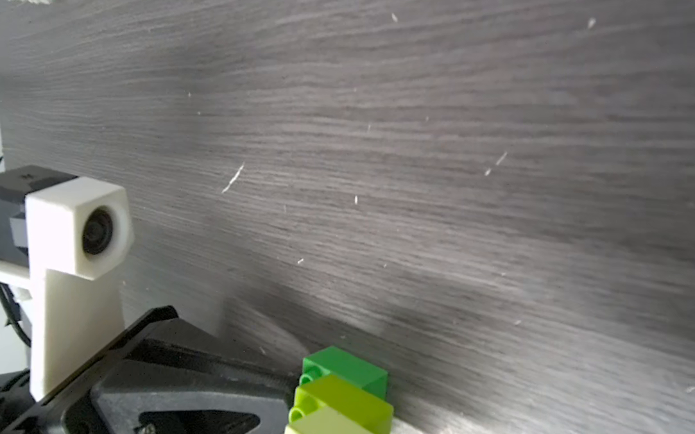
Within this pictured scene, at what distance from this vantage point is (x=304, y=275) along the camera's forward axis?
8.05 inches

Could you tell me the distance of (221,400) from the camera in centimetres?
17.0

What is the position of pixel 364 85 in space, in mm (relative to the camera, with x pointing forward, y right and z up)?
(177, 7, 47)

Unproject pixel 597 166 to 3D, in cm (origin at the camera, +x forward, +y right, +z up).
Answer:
(12.3, 7.2, 1.3)

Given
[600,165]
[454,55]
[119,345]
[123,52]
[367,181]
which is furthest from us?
[123,52]

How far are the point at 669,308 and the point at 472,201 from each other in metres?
0.064

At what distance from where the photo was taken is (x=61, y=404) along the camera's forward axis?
0.169 metres

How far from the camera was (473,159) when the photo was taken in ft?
0.486

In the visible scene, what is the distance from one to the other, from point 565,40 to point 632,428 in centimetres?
10.7

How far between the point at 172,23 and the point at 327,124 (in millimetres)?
137

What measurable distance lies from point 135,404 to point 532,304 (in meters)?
0.156

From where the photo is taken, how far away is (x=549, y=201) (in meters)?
0.132

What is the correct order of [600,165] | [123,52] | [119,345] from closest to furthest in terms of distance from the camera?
[600,165] → [119,345] → [123,52]

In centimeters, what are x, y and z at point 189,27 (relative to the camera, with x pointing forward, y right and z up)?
(25.7, -8.7, 9.6)

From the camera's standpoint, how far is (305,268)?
20.4cm

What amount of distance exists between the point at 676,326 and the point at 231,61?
0.707 feet

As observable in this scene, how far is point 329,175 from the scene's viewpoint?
0.192m

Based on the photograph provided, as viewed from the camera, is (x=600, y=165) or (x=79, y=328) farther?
(x=79, y=328)

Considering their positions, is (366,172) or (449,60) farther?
(366,172)

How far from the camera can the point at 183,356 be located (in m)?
0.204

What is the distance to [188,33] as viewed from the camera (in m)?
0.257

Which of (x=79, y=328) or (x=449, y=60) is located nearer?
(x=449, y=60)

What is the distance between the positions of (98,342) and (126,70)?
184 mm
